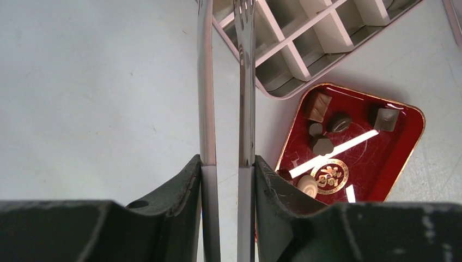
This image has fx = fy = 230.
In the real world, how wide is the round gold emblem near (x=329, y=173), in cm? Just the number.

4.6

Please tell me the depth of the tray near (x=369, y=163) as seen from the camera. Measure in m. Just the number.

0.321

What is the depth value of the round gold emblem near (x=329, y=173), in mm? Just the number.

321

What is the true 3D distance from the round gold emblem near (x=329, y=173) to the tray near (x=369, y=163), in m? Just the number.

0.057

